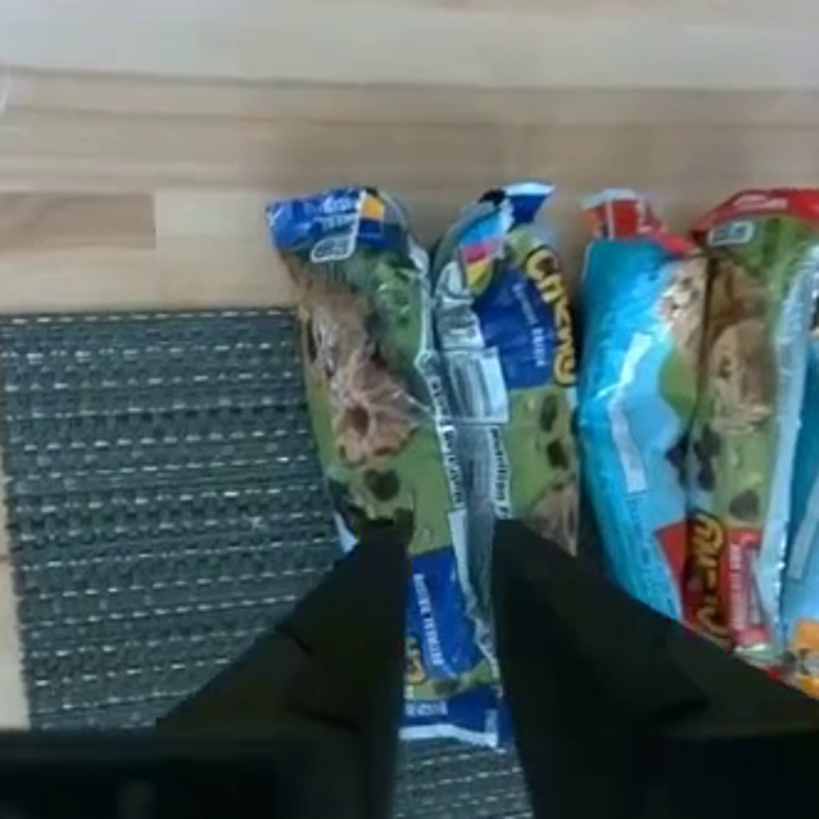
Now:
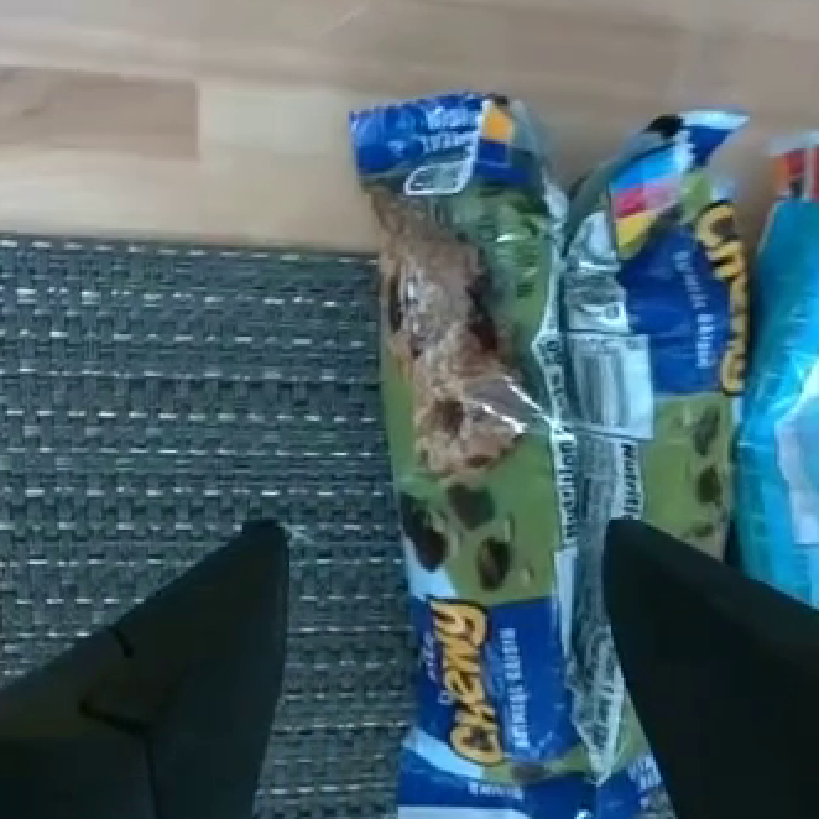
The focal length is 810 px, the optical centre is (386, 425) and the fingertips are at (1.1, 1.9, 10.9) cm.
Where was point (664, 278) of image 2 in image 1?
[506, 305]
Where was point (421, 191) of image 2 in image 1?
[322, 258]
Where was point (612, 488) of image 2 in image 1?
[487, 464]
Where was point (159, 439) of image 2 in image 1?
[142, 459]
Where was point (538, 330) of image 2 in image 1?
[417, 351]
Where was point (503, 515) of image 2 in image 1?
[406, 490]
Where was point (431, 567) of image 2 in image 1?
[357, 534]
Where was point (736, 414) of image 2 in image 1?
[572, 400]
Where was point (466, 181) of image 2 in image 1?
[353, 249]
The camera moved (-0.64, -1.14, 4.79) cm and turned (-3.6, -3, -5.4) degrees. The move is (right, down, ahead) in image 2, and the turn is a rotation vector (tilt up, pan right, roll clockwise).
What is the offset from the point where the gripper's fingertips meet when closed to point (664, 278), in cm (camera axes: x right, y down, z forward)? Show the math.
Same point in image 1: (506, 305)
Lens distortion: small
Without the rotation = (506, 305) rotated by (3.6, 3, 5.4) degrees = (565, 265)
Disparity in x = 565 − 664 = -99 px
Pixels from centre = 565 − 386 = 179 px
Depth = (focal length × move right − pixels from centre × move ahead) / disparity = (810 × (-0.64) − 179 × 4.79) / (-99) = (-518.4 − 857.41) / (-99) = -1375.81 / (-99) = 13.9 cm
Right of the camera = (x − centre x) × depth / focal length = (664 − 386) × 13.9 / 810 = 4.8 cm
Down from the camera = (y − centre y) × depth / focal length = (278 − 425) × 13.9 / 810 = -2.5 cm
From the fingertips = (right, down, depth) − fingertips = (4.8, -2.5, 13.9) − (1.1, 1.9, 10.9) = (3.7, -4.4, 3.0) cm
Is that point where the fingertips would close? no
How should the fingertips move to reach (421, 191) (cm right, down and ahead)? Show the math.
Same point in image 1: (322, 258)
Lens distortion: small
Without the rotation = (322, 258) rotated by (3.6, 3, 5.4) degrees = (382, 201)
Disparity in x = 382 − 421 = -39 px
Pixels from centre = 382 − 386 = -4 px
Depth = (focal length × move right − pixels from centre × move ahead) / disparity = (810 × (-0.64) − (-4) × 4.79) / (-39) = (-518.4 − (-19.16)) / (-39) = -499.24 / (-39) = 12.8 cm
Right of the camera = (x − centre x) × depth / focal length = (421 − 386) × 12.8 / 810 = 0.6 cm
Down from the camera = (y − centre y) × depth / focal length = (191 − 425) × 12.8 / 810 = -3.7 cm
From the fingertips = (right, down, depth) − fingertips = (0.6, -3.7, 12.8) − (1.1, 1.9, 10.9) = (-0.5, -5.6, 1.9) cm
Is that point where the fingertips would close? no
